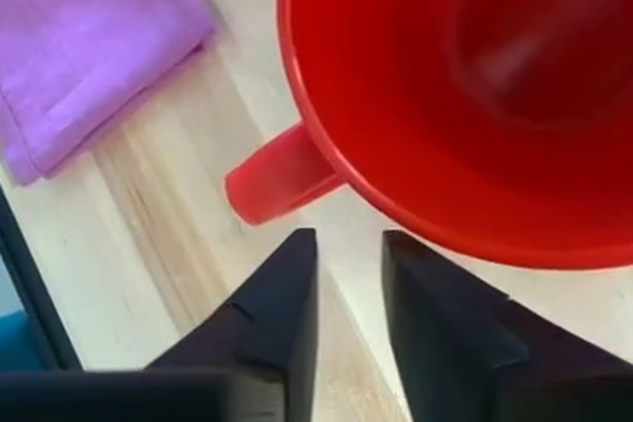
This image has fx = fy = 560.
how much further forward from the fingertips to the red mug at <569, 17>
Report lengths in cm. 6.0 cm
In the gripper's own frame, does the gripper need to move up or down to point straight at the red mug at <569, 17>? up
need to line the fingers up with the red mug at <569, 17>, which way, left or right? right
